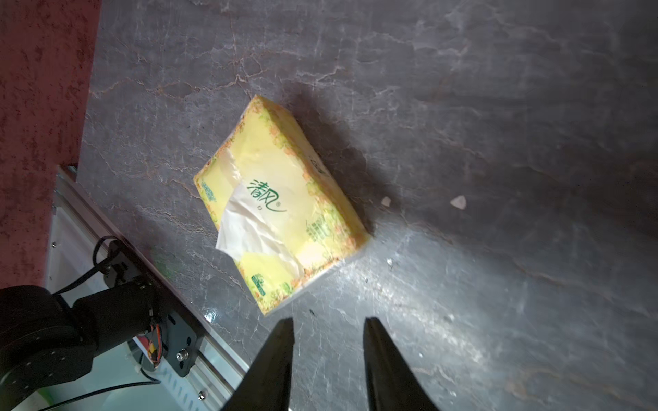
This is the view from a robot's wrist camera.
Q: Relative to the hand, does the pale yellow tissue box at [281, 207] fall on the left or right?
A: left
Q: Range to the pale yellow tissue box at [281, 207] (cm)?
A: about 14.9 cm
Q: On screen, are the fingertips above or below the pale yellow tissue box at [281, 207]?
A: below
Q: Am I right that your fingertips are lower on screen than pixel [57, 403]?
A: no
